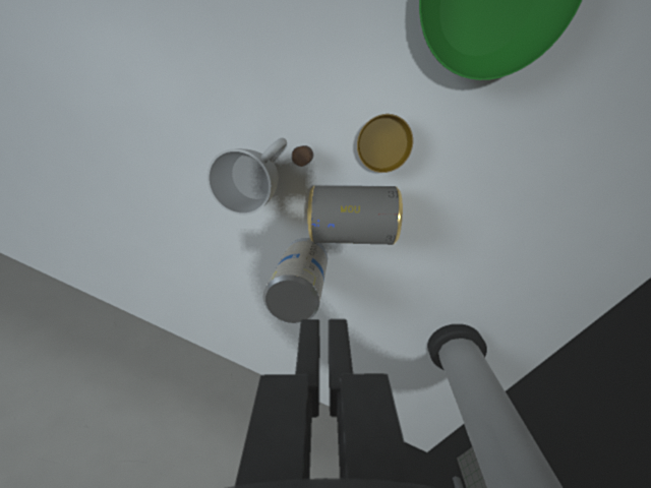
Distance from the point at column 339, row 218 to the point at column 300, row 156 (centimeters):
9
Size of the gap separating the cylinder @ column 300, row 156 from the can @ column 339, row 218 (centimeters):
3
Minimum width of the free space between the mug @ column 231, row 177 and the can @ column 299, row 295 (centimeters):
7
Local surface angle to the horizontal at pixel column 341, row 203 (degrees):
37
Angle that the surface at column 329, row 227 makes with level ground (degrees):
8
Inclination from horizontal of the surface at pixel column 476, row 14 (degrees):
0
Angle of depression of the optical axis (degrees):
67
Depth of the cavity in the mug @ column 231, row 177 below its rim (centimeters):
5
